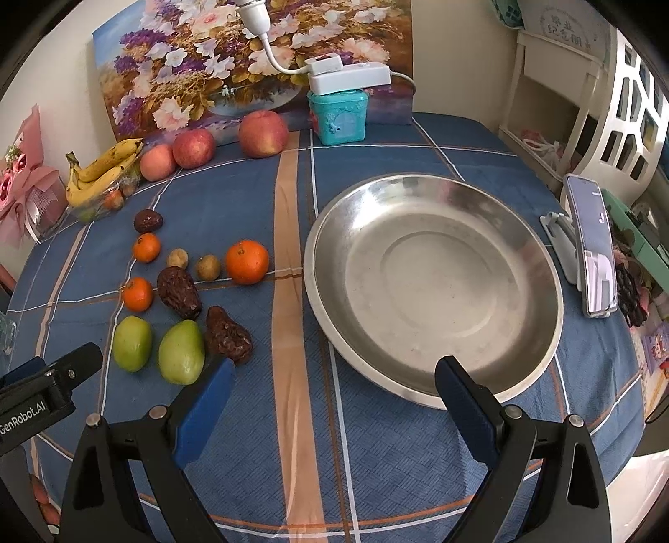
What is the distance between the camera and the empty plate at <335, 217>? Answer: It's 22.0 centimeters away.
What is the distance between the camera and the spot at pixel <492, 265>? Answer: It's 21.6 centimeters away.
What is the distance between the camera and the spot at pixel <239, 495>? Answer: It's 12.5 centimeters away.
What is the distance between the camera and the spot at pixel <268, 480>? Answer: It's 13.3 centimeters away.
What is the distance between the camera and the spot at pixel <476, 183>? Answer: It's 28.5 centimeters away.
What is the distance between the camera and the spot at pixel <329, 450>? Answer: It's 14.5 centimeters away.
